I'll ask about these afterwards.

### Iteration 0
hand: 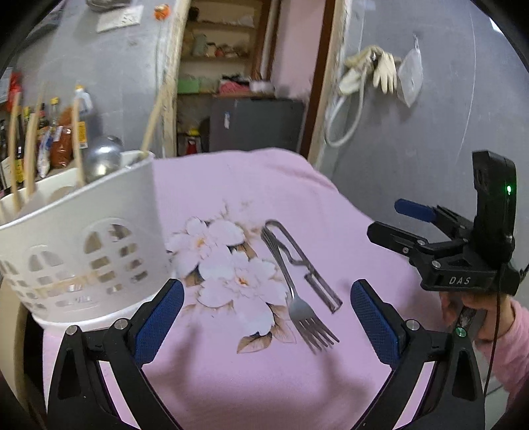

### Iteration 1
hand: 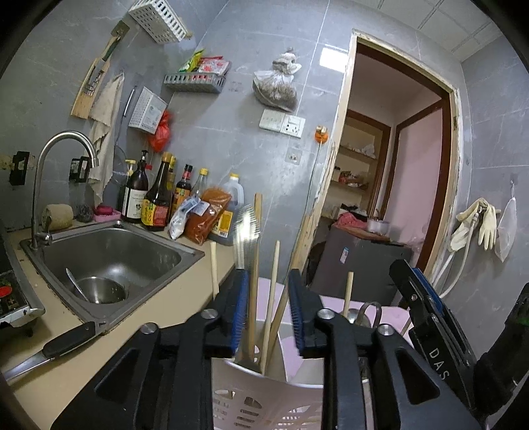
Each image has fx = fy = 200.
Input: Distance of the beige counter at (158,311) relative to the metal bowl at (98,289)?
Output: 0.298 meters.
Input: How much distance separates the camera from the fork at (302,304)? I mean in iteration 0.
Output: 0.187 meters.
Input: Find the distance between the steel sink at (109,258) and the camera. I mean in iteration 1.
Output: 0.501 meters.
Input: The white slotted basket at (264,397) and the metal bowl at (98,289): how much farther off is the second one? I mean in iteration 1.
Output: 0.287 meters.
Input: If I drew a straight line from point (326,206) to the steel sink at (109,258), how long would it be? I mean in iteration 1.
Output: 1.954 meters.
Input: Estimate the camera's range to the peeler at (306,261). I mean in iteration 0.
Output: 0.235 meters.
